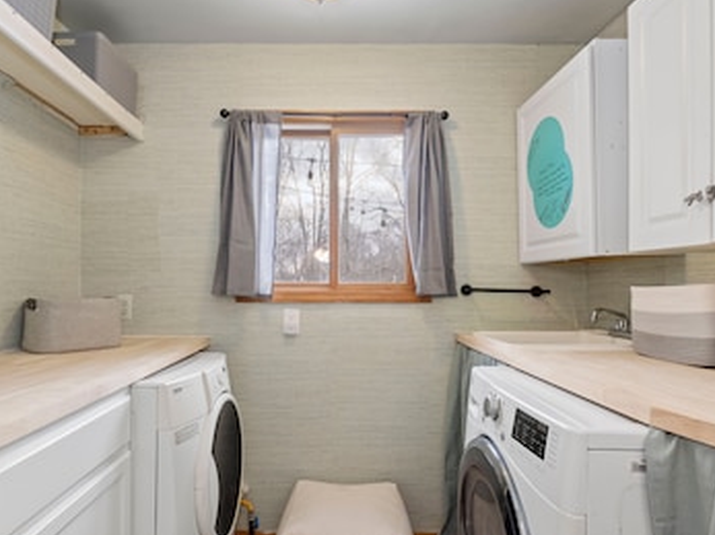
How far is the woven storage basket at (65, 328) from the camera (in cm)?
170.3
